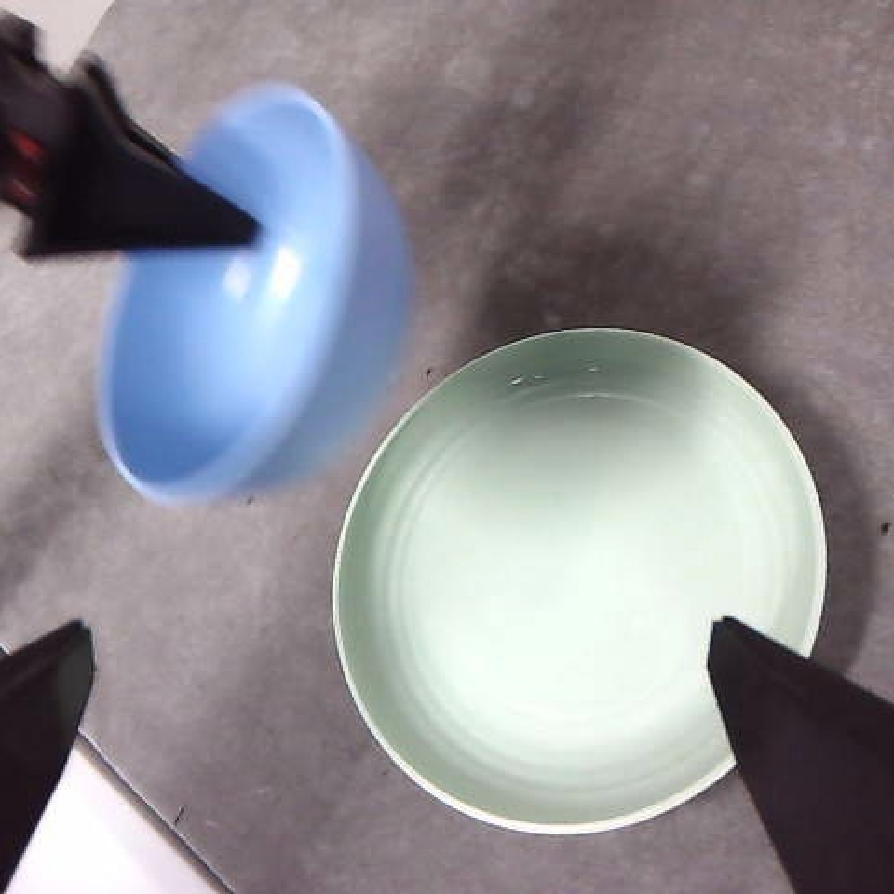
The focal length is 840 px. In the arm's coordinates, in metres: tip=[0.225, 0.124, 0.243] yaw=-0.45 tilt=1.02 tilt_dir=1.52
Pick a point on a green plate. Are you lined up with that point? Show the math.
Green plate: at (595, 494)
Going straight down, the gripper lands at: (746, 816)
Gap right in the image ≈ -0.034 m
Gap up in the image ≈ 0.125 m
Image right, in the arm's axes = (cos(yaw), sin(yaw)) = (cos(-0.45), sin(-0.45)) = (0.900, -0.435)
Image up, in the arm's axes = (-sin(yaw), cos(yaw)) = (0.435, 0.900)
Move = gap right × image right + gap up × image up = -0.034 × (0.900, -0.435) + 0.125 × (0.435, 0.900) = (0.024, 0.127) m
Target = tip + move = (0.225, 0.124) + (0.024, 0.127) = (0.249, 0.251) m
Distance to move = √(0.024² + 0.127²) = 0.129 m
Lined up (within 0.02 m)? 0.129 ≥ 0.02, so no
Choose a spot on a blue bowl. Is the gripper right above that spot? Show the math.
Blue bowl: at (250, 354)
Going straight down, the gripper lands at: (746, 816)
Gap right in the image ≈ -0.146 m
Gap up in the image ≈ 0.180 m
Image right, in the arm's axes = (cos(yaw), sin(yaw)) = (cos(-0.45), sin(-0.45)) = (0.900, -0.435)
Image up, in the arm's axes = (-sin(yaw), cos(yaw)) = (0.435, 0.900)
Move = gap right × image right + gap up × image up = -0.146 × (0.900, -0.435) + 0.180 × (0.435, 0.900) = (-0.053, 0.226) m
Target = tip + move = (0.225, 0.124) + (-0.053, 0.226) = (0.172, 0.350) m
Distance to move = √((-0.053)² + 0.226²) = 0.232 m
Lined up (within 0.02 m)? 0.232 ≥ 0.02, so no
